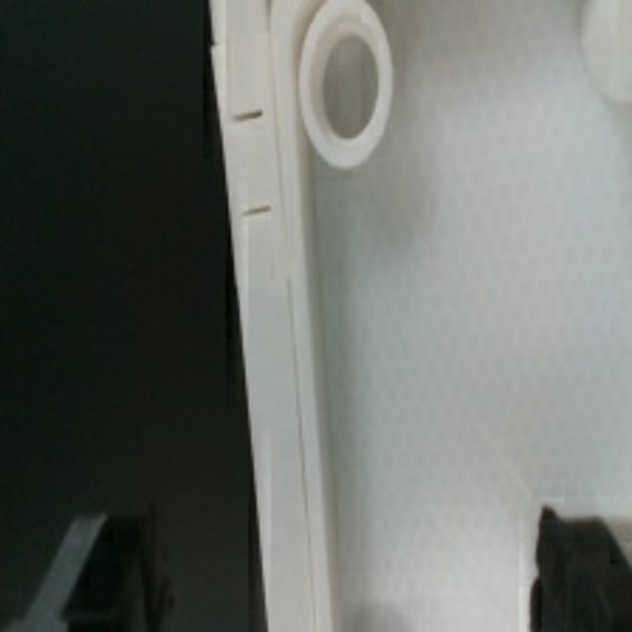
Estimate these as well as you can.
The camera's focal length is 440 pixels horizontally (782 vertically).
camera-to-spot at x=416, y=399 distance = 0.196 metres.
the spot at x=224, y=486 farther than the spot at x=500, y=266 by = 0.031 metres.
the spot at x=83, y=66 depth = 0.202 metres.
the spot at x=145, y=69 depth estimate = 0.197 metres.
